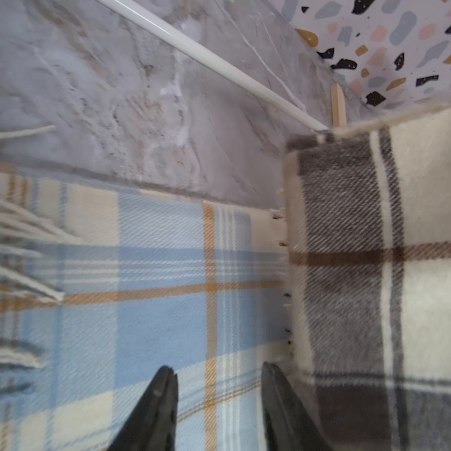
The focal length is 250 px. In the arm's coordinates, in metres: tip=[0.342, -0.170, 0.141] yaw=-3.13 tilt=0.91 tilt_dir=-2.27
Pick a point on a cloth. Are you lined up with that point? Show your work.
Cloth: pixel (404, 220)
Where the gripper would land, going straight down: (123, 335)
Error right in the picture ≈ 0.124 m
Error up in the picture ≈ 0.069 m
Picture right, in the arm's axes = (cos(yaw), sin(yaw)) = (cos(-3.13), sin(-3.13)) = (-1.000, -0.012)
Picture up, in the arm's axes = (-sin(yaw), cos(yaw)) = (0.012, -1.000)
Move = error right * picture right + error up * picture up = 0.124 * (-1.000, -0.012) + 0.069 * (0.012, -1.000) = (-0.123, -0.070) m
New position = tip + move = (0.342, -0.170) + (-0.123, -0.070) = (0.219, -0.240) m
Distance to move = sqrt((-0.123)^2 + (-0.070)^2) = 0.142 m
Lined up (within 0.02 m)? 0.142 >= 0.02, so no
